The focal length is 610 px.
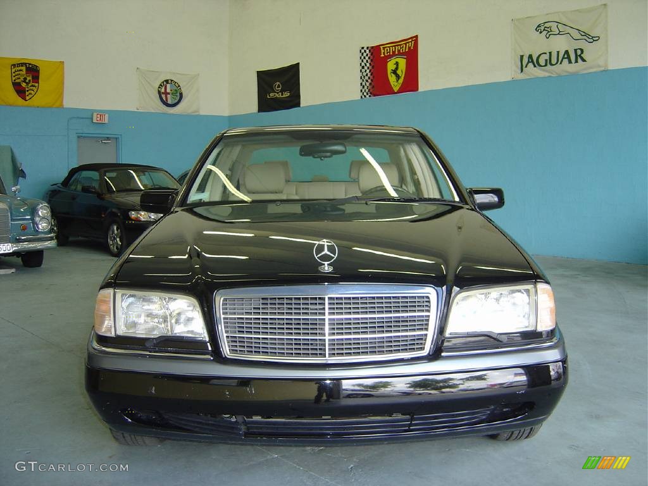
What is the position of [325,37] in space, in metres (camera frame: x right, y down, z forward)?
(0.03, -3.95, 11.65)

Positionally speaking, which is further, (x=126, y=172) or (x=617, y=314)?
(x=126, y=172)

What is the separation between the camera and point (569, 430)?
8.29 feet

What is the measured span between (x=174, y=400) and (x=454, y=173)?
168 centimetres

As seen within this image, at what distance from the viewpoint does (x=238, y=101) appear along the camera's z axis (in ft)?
45.8

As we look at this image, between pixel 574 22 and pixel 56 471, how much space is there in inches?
310

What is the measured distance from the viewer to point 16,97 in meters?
11.8

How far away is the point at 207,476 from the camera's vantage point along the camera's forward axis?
2111mm

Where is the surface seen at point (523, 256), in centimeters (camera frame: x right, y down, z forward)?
(66, 5, 201)

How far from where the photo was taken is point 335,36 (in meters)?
11.4

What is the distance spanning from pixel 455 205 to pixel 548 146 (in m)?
6.27

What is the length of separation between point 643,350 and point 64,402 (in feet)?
10.9

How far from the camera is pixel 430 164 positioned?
9.97 ft

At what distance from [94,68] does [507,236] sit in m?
12.2

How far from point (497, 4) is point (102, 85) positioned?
8147 millimetres

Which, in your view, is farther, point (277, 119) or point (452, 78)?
point (277, 119)

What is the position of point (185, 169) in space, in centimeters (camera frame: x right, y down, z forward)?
(-309, -163, 1352)

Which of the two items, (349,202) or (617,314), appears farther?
(617,314)

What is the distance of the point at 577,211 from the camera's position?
7.99 meters

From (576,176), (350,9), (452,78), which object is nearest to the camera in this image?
(576,176)

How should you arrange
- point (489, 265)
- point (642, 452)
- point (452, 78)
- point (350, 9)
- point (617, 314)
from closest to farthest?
point (489, 265)
point (642, 452)
point (617, 314)
point (452, 78)
point (350, 9)

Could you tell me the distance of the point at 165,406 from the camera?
1748 millimetres

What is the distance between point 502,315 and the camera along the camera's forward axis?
6.07 ft
